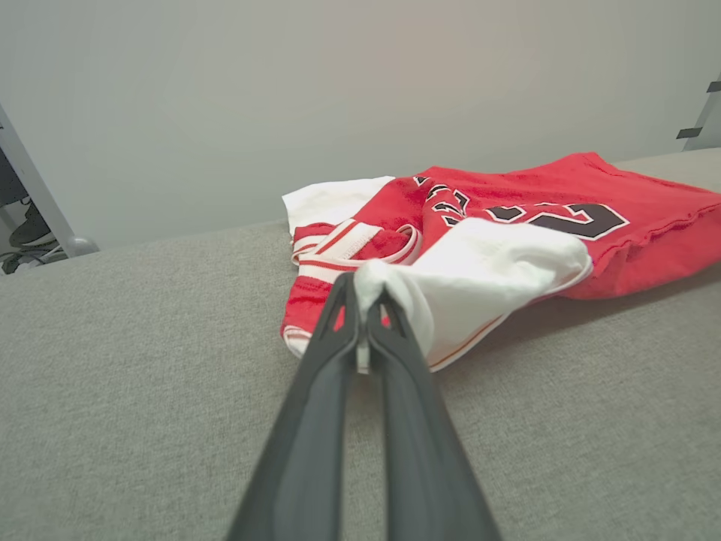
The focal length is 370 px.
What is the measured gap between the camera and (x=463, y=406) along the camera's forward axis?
20.1cm

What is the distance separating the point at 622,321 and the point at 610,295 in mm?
25

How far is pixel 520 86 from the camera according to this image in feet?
1.914

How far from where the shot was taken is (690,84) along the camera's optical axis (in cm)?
66.2

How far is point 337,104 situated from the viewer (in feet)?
1.745

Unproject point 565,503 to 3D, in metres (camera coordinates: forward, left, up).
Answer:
(0.168, -0.093, -0.105)

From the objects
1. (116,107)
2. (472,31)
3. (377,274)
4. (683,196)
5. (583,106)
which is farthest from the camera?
(583,106)

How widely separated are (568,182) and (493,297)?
322 millimetres

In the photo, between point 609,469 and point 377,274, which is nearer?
point 377,274

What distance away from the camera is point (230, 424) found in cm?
19.7

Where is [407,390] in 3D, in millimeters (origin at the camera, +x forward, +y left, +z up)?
(70, -9, -23)

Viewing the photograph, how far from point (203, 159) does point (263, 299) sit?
0.366 m

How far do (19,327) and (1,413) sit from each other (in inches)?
3.30

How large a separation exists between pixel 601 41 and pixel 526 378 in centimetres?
62.6

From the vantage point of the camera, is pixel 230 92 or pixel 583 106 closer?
pixel 230 92

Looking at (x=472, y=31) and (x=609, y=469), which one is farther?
(x=472, y=31)

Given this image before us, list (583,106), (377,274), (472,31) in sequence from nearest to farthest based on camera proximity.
1. (377,274)
2. (472,31)
3. (583,106)

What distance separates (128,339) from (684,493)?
0.324 meters

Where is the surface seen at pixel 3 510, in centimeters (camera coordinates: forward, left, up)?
(16.6, 17.6, -11.9)

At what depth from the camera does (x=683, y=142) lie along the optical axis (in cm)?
75.2

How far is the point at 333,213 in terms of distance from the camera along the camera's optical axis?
0.339m

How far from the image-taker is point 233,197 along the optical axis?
58.8 centimetres

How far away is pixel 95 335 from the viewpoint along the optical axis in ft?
0.818
